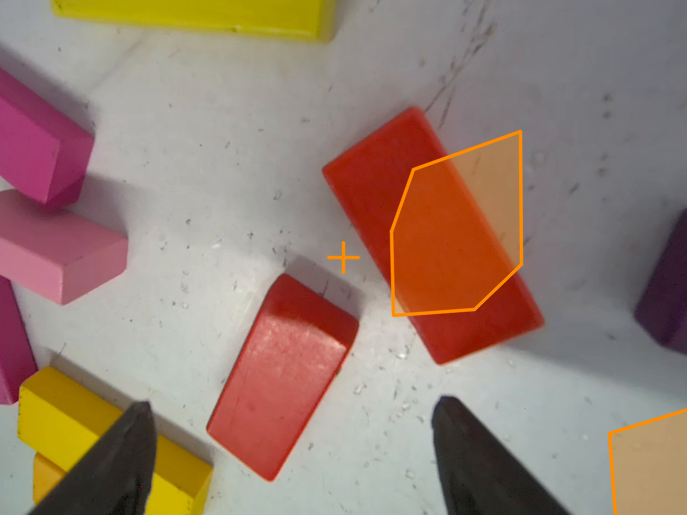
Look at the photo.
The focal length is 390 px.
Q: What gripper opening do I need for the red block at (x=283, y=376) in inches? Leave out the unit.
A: 1.1
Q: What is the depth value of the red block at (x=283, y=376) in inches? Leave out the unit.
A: 4.7
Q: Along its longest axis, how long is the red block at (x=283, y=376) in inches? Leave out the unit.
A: 2.4
